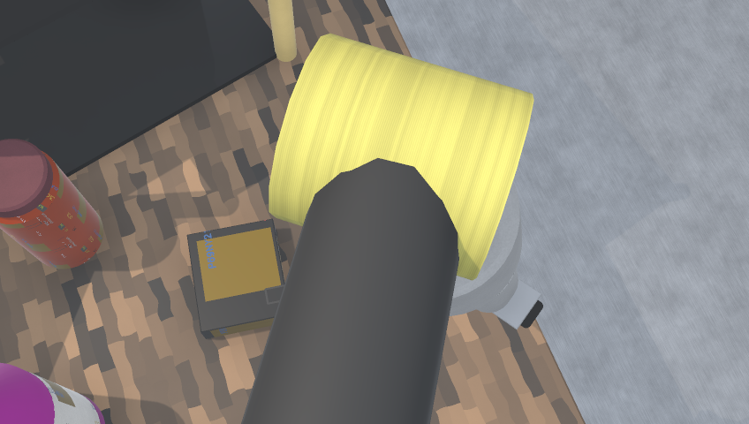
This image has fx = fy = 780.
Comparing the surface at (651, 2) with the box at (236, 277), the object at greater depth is the surface at (651, 2).
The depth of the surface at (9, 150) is 0.550 metres.
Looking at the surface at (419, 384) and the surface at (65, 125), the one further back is the surface at (65, 125).
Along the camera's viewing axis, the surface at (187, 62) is 0.730 metres out.
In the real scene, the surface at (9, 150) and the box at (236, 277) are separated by 0.195 metres, point to point.
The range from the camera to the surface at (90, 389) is 0.628 metres.
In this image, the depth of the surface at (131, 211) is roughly 0.683 metres.
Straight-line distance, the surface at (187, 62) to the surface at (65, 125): 0.123 metres.
